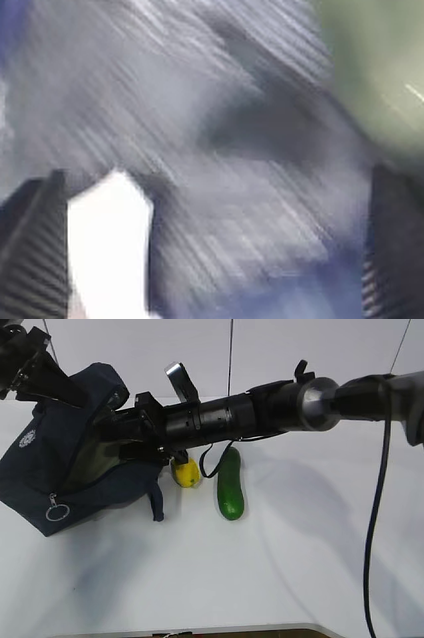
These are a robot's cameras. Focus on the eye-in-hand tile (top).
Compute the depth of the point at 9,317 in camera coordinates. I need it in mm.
Roughly 92 mm.

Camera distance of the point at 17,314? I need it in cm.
Somewhere near 10 cm.

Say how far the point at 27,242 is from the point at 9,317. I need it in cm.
It comes to 1 cm.

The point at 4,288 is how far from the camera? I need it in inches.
It's about 4 in away.

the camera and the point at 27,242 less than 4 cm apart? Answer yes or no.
No

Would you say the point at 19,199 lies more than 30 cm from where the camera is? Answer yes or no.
No

